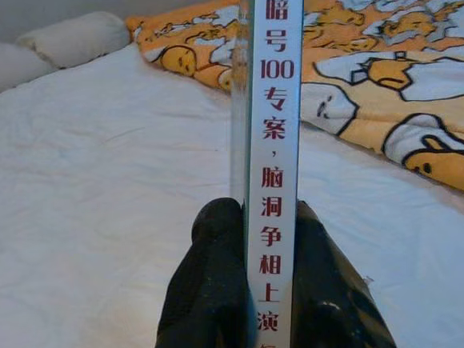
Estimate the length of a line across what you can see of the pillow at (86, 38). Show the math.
True size ≈ 27.2 cm
Endpoints: (38, 53), (125, 26)
Apparent size = sqrt((125 - 38)^2 + (53 - 26)^2) = 91 px
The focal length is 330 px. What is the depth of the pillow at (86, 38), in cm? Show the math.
Distance from the camera = focal length * true size / apparent size = 330 * 27.2 / 91 = 98.6 cm
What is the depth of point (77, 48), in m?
0.957
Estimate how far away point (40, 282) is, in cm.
36.4
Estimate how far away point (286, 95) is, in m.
0.067
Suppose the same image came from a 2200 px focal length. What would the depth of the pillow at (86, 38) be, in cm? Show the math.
Distance from the camera = focal length * true size / apparent size = 2200 * 27.2 / 91 = 657.6 cm
